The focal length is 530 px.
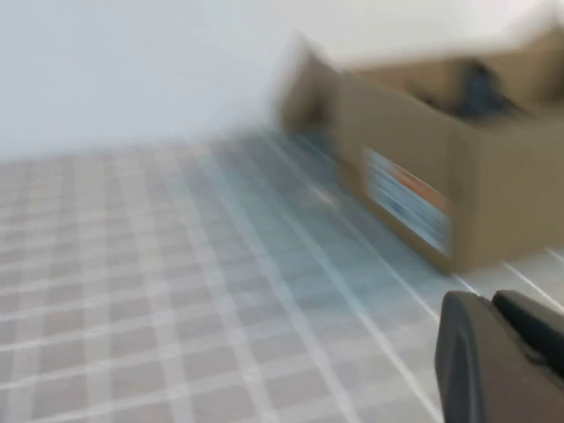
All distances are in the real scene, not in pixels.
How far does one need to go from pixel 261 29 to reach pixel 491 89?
0.31 metres

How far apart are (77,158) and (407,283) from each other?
1.585 feet

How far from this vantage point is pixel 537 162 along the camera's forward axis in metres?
0.40

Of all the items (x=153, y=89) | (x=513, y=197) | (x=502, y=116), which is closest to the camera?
(x=513, y=197)

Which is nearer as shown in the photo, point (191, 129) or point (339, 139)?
point (339, 139)

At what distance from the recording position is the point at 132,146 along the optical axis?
74.0 cm

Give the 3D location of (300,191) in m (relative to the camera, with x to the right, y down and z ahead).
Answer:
(0.025, -0.036, 0.599)

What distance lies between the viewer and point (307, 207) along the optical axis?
0.56 metres

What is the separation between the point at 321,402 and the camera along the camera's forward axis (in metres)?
0.33

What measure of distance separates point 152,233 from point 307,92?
0.33 metres

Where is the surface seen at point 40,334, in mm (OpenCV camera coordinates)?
(-176, 82, 400)

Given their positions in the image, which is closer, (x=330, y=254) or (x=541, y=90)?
(x=330, y=254)

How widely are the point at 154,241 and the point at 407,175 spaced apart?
243 millimetres

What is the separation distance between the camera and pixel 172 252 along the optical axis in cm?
49.5

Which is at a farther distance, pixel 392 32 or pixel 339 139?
pixel 392 32

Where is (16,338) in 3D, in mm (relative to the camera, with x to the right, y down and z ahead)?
(-193, 85, 397)

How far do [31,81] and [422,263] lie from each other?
51.8 cm

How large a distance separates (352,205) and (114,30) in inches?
14.51

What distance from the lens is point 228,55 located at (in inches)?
28.23

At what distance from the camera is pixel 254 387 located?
0.35 m

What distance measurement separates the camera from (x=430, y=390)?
33.8 cm

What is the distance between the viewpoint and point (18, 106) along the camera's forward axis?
2.214 feet

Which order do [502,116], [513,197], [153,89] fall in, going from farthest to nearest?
1. [153,89]
2. [502,116]
3. [513,197]
